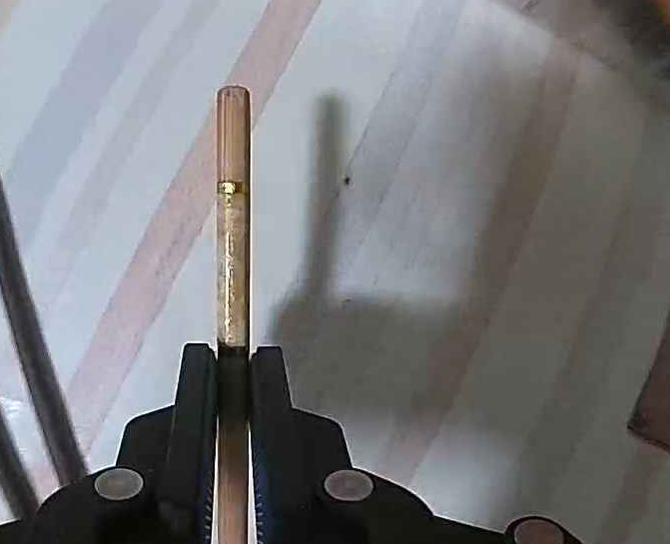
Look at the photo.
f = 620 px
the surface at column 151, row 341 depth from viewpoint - 6.2 inches
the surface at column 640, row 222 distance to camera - 6.9 inches
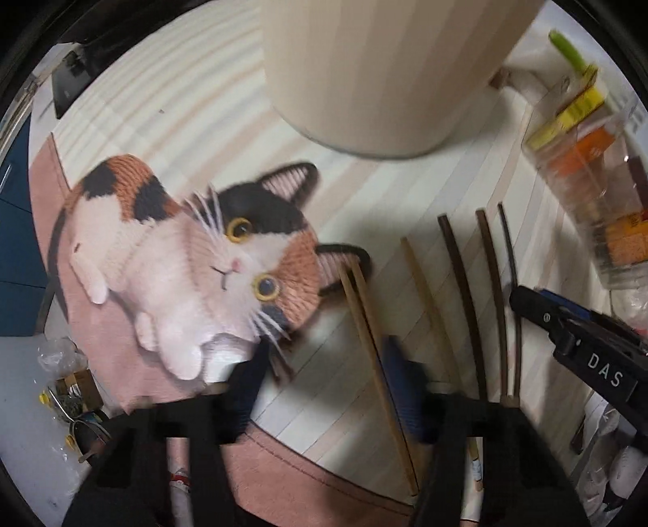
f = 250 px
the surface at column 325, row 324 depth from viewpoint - 5.5 inches
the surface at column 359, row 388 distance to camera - 5.4 inches
